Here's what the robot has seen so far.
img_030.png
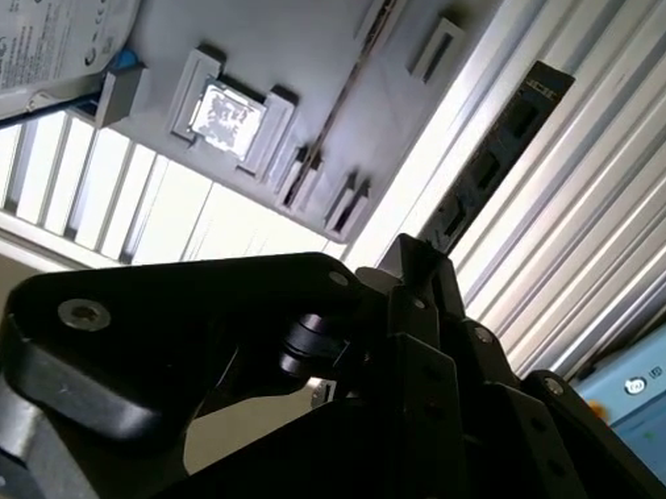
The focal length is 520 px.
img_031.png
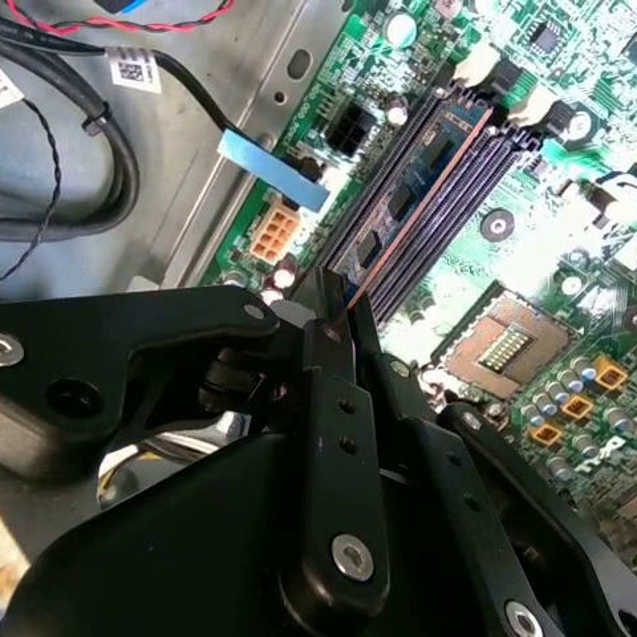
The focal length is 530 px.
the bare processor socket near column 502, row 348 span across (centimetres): 4
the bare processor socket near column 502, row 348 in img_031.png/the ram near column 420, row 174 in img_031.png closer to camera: ram
